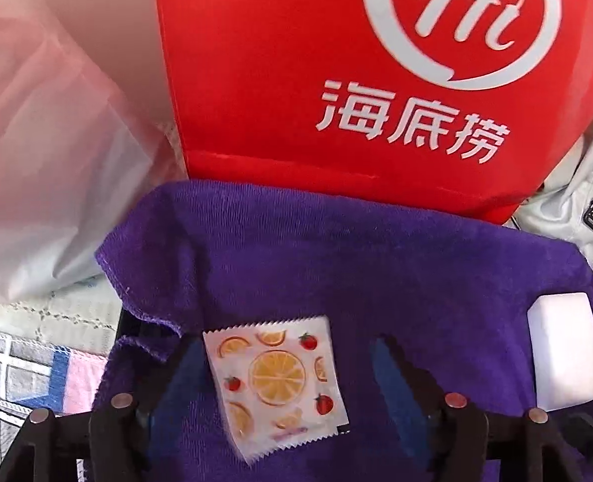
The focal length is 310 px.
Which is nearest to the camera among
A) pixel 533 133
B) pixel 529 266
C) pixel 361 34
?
pixel 361 34

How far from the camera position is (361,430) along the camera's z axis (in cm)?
12.9

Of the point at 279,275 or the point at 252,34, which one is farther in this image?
the point at 279,275

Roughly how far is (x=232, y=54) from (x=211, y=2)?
0.94 inches

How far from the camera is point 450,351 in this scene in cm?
15.8

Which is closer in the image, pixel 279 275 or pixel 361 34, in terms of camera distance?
pixel 361 34

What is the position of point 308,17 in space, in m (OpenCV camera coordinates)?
(0.005, -0.078, 0.086)

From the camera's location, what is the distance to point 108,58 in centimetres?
14.9

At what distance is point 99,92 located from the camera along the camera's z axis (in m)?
0.108

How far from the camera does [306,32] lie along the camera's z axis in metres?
0.092

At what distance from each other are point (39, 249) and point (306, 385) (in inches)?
5.77

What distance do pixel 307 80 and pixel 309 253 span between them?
0.306 ft

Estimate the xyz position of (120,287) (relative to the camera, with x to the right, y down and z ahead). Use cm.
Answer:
(-7.2, 1.8, 11.1)

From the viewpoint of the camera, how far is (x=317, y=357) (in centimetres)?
14.5

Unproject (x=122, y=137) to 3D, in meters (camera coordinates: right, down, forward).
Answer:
(-0.087, -0.053, 0.131)

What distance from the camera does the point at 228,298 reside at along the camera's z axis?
155 millimetres

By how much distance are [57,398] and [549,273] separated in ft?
1.122

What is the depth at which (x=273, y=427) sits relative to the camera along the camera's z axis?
4.86 inches

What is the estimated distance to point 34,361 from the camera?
0.386 feet

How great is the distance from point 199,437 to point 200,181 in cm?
12.8

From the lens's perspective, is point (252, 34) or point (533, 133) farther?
point (533, 133)

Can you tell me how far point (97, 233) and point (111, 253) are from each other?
0.025m

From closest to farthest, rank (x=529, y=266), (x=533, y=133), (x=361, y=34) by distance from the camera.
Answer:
(x=361, y=34) < (x=533, y=133) < (x=529, y=266)
